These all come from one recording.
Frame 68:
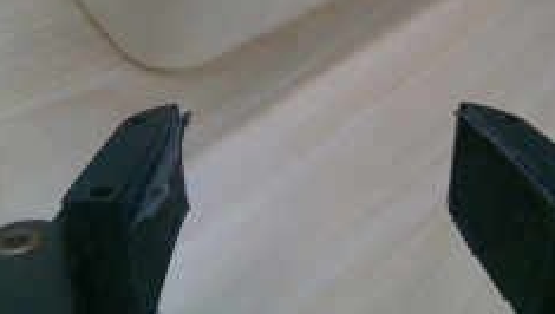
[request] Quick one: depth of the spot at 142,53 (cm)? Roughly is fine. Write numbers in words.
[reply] twenty centimetres
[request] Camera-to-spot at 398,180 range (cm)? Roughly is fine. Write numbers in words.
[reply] twenty-two centimetres
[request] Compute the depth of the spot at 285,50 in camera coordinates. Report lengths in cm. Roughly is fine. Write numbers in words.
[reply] twenty-three centimetres
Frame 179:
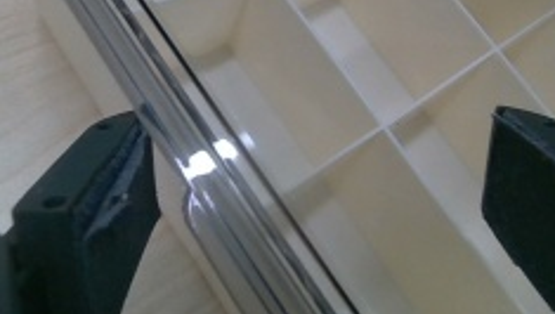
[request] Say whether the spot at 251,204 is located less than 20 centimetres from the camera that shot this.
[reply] yes
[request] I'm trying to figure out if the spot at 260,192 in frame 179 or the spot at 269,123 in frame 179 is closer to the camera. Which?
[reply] the spot at 260,192 in frame 179
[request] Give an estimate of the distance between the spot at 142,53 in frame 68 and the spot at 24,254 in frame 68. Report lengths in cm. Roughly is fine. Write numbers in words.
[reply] fourteen centimetres
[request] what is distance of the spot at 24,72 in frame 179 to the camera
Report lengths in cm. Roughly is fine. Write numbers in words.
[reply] seventeen centimetres
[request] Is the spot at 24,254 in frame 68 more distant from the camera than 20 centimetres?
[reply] no
